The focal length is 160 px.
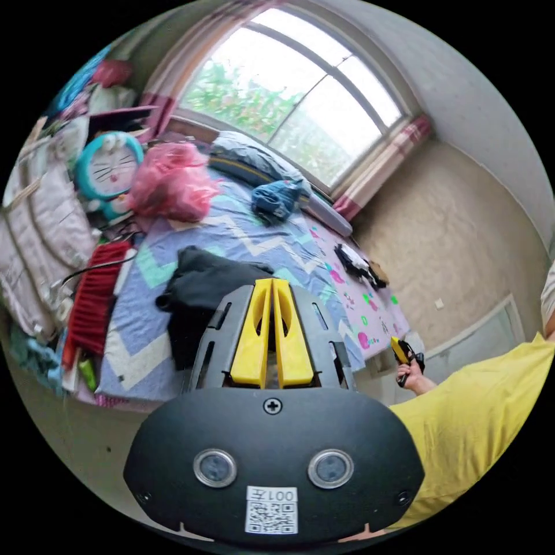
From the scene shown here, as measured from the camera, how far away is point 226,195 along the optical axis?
0.865 m

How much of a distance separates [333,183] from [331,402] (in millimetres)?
2787

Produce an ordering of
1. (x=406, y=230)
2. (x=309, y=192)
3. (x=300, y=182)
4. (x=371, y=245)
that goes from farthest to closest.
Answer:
1. (x=371, y=245)
2. (x=406, y=230)
3. (x=309, y=192)
4. (x=300, y=182)

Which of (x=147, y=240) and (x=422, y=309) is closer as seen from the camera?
(x=147, y=240)

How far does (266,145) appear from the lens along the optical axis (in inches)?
60.74

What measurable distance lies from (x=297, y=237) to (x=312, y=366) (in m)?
1.096

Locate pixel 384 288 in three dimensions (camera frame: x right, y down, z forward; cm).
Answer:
(148.0, 9.0, 203.3)

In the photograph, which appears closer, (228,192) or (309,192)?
(228,192)

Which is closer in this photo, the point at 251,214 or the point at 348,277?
the point at 251,214

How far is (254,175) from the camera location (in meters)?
1.128

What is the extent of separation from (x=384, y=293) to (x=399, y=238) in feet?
2.695

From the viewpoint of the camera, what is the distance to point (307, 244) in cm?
113.9

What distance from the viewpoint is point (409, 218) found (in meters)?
1.782

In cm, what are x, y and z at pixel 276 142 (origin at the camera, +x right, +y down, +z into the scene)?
(-3.7, -175.1, 160.2)

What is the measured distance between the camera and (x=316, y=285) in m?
0.880

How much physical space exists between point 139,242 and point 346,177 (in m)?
2.668

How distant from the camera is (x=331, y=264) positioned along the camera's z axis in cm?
135.2

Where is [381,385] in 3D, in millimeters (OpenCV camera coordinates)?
(1583, 1600, 1942)

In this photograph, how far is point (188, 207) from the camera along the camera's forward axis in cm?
53.6

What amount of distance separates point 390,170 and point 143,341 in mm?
2918

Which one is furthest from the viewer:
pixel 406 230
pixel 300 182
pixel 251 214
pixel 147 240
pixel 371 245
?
pixel 371 245

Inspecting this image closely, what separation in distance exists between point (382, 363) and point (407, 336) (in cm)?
51.0

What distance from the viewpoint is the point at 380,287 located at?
179.9 centimetres
